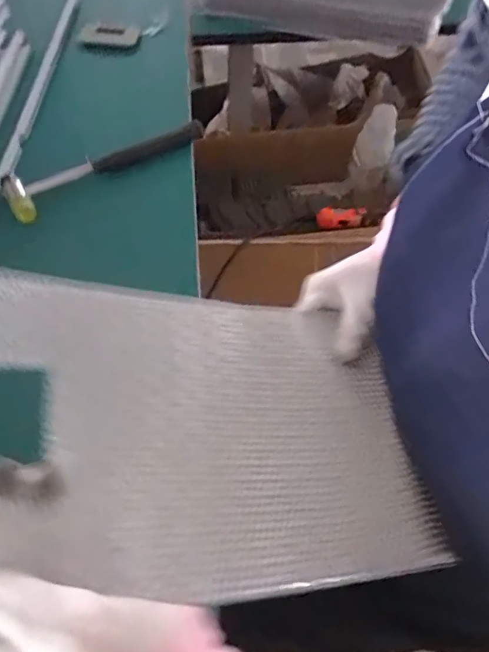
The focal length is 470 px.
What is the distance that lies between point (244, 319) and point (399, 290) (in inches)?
4.80

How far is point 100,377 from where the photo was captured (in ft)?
0.97

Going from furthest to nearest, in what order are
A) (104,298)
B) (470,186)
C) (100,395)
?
(104,298)
(100,395)
(470,186)

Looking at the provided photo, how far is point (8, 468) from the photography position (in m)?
0.22

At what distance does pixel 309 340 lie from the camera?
371mm

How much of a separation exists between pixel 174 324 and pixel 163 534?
0.15 meters

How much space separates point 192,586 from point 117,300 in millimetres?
185

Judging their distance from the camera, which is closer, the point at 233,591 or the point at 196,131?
the point at 233,591

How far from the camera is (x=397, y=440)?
1.193 feet

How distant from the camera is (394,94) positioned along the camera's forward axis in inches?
48.59

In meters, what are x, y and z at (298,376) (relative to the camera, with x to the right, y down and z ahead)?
(0.040, 0.038, 0.352)

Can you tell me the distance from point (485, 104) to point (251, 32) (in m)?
0.59

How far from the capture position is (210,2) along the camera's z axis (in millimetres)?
727

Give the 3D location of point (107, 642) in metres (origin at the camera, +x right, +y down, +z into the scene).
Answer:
(-0.052, 0.120, 0.170)

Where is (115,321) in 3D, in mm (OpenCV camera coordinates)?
(-88, -2, 318)

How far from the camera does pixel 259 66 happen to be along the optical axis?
45.68 inches

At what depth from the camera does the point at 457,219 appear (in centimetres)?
24.3

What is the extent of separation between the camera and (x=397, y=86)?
1226mm

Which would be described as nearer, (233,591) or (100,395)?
(233,591)

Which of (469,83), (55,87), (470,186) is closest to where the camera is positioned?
(470,186)

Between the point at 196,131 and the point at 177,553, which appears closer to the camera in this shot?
the point at 177,553

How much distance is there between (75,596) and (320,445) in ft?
0.65
